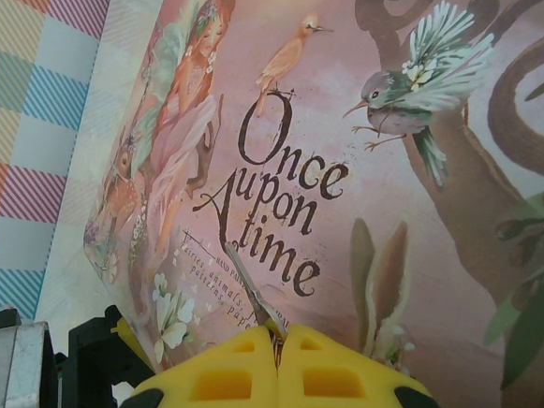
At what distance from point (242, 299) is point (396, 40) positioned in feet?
0.276

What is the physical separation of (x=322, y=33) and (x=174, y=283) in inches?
4.03

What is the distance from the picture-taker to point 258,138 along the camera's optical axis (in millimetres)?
123

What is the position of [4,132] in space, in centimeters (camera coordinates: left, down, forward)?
(43.8, -11.7, 59.6)

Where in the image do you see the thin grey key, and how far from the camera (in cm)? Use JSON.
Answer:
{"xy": [255, 295], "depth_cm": 10.9}

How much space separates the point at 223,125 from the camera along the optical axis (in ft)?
0.456

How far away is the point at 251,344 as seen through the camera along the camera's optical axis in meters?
0.081

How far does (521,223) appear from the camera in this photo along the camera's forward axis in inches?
2.72

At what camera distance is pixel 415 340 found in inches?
3.03

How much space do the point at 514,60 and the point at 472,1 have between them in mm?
18

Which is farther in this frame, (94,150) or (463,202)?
(94,150)

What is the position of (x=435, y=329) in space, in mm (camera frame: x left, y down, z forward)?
(-34, 26, 75)

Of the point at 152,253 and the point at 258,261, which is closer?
the point at 258,261

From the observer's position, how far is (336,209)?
9.7 cm

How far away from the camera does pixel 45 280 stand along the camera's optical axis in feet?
1.924

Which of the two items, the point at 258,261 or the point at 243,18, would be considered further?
the point at 243,18

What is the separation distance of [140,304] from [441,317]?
12.9 cm

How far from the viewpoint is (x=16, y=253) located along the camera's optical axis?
0.622m
